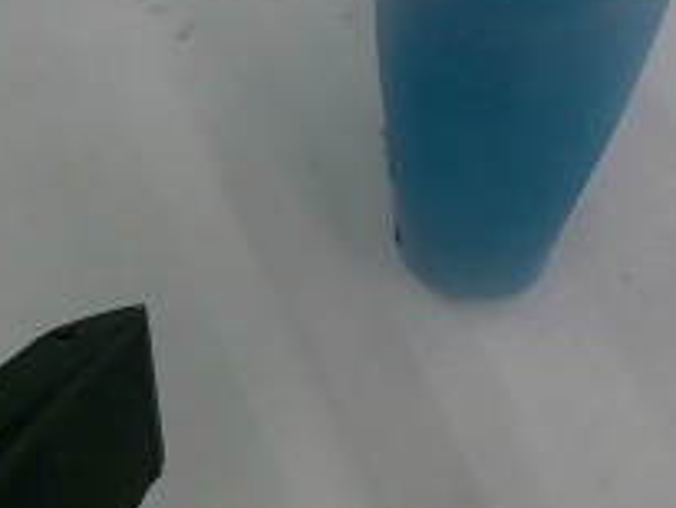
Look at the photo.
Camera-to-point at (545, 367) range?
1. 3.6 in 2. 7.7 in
2

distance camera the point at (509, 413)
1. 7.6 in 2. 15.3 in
1

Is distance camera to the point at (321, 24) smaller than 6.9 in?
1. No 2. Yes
1

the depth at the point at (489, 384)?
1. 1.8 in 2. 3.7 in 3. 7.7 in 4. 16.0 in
3

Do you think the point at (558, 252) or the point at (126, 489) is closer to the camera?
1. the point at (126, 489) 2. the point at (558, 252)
1

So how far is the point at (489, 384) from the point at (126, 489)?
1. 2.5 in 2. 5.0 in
2

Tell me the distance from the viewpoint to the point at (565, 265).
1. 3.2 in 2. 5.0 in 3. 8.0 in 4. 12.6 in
3

